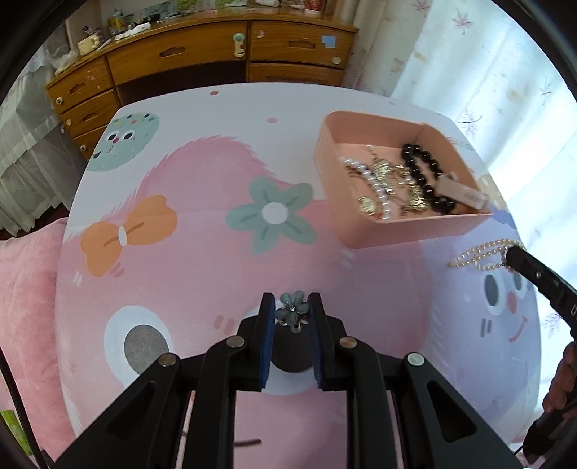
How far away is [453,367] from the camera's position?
0.467ft

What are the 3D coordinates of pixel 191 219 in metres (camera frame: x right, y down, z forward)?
(-0.080, -0.021, 0.172)

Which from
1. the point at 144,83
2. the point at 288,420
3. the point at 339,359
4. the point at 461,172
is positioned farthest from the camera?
the point at 144,83

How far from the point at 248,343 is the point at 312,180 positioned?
0.164 meters

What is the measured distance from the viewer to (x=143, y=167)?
0.618 feet

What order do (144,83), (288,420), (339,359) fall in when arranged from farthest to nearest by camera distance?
(144,83), (288,420), (339,359)

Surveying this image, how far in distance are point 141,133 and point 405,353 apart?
14.44 inches

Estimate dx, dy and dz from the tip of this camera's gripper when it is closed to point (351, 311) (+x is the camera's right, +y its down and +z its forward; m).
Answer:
(0.048, 0.015, 0.027)

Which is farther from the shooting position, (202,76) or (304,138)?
(202,76)

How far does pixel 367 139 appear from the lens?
224 mm

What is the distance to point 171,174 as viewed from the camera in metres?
0.188

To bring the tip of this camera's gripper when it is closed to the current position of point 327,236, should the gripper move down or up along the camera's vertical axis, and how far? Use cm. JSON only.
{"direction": "up", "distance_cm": 4.1}

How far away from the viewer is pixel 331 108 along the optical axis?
26.0 centimetres

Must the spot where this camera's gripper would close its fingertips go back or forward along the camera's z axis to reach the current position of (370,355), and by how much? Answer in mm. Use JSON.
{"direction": "back", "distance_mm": 66}

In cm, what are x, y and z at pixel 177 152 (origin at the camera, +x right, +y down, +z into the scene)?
(-11.6, -9.8, 20.0)

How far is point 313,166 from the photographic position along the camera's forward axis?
0.209 meters

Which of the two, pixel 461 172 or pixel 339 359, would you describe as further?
pixel 461 172

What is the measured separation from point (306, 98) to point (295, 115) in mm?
53

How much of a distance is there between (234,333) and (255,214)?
0.094 metres

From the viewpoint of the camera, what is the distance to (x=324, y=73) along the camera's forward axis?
60.3 cm

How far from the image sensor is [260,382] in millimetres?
62

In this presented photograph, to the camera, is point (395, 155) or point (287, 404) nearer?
point (287, 404)

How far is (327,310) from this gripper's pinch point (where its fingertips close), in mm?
41

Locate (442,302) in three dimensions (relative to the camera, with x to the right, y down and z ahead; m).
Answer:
(0.146, 0.054, 0.168)

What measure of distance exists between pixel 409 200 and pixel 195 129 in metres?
0.249

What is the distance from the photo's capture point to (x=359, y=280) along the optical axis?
0.551 ft

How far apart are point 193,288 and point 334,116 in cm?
19.7
